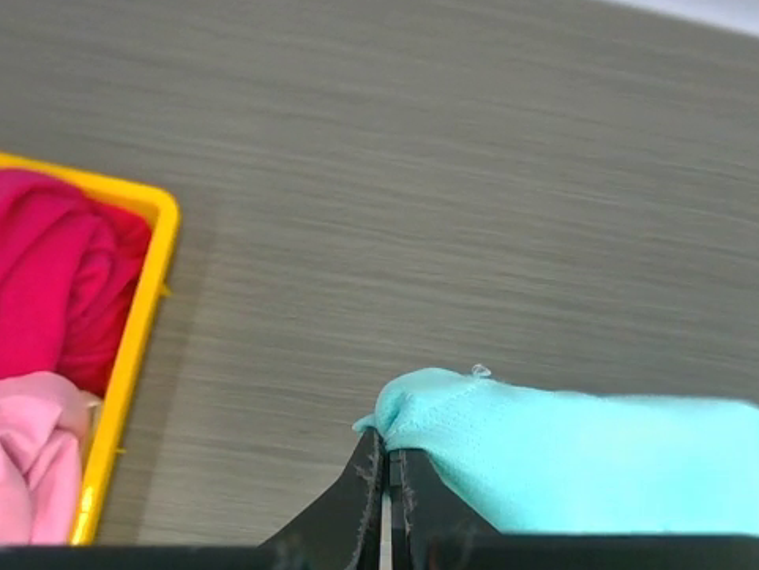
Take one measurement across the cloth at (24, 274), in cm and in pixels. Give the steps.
True size ~ 13.8 cm
Edges: (24, 171), (24, 375)
Size in the image = 375 - 171 = 204 px
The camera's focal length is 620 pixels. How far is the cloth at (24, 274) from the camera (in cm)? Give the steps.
Depth = focal length * true size / size in the image = 620 * 13.8 / 204 = 41.9 cm
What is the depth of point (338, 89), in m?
0.55
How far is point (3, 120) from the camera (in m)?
0.50
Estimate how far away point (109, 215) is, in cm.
44.4
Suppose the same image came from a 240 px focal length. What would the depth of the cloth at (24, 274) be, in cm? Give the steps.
Depth = focal length * true size / size in the image = 240 * 13.8 / 204 = 16.2 cm
